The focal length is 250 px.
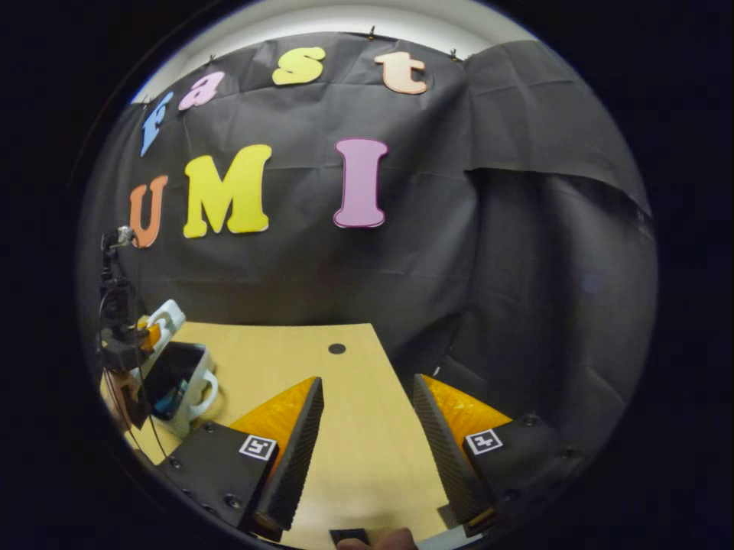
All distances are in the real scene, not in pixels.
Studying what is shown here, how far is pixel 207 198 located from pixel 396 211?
0.60m

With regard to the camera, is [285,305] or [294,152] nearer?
[294,152]

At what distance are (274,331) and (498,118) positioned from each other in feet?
3.69

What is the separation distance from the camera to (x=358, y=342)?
2.261 ft

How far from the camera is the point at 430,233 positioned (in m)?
0.76

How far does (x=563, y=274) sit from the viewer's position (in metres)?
0.51

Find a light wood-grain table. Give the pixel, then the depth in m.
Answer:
[304, 359], 0.591 m

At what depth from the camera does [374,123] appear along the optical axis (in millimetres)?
624

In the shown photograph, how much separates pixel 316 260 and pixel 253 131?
539 millimetres

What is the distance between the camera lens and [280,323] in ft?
2.49

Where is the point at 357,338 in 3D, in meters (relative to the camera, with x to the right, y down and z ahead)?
(-0.029, 0.216, 0.711)

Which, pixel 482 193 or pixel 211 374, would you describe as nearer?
pixel 211 374

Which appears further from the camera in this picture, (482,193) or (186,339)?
(482,193)

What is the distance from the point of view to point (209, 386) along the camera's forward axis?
420mm

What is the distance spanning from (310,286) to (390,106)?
0.73 meters

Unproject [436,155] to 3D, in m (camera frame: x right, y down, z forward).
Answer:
(0.231, -0.455, 0.697)

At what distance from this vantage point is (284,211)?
25.62 inches

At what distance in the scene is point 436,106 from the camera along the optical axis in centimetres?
63.7
